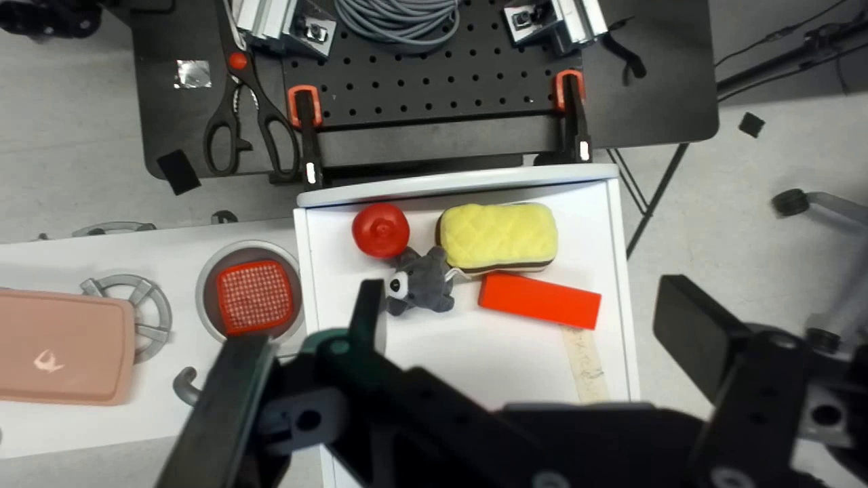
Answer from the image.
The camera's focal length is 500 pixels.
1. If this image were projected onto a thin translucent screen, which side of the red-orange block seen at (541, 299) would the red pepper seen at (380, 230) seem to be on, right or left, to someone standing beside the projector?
left
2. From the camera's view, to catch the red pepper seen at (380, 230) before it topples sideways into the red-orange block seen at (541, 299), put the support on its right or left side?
right
